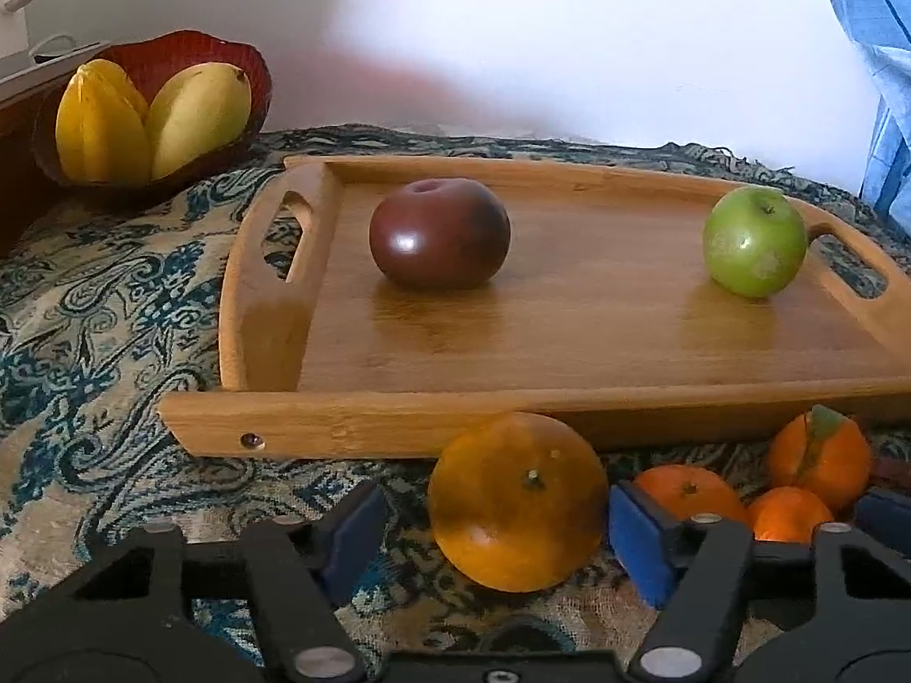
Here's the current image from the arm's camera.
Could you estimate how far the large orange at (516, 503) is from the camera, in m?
The range from the camera to the large orange at (516, 503) is 0.152 meters.
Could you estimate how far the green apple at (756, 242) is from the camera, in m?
The range from the camera to the green apple at (756, 242) is 0.278 meters.
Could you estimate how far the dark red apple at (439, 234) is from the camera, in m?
The range from the camera to the dark red apple at (439, 234) is 0.256 meters.
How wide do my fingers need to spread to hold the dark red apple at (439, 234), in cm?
Side to side, the width of the dark red apple at (439, 234) is about 6.6 centimeters.
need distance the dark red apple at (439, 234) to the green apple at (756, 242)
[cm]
A string stretched from the dark red apple at (439, 234) to the green apple at (756, 242) would measure 15.8 centimeters.
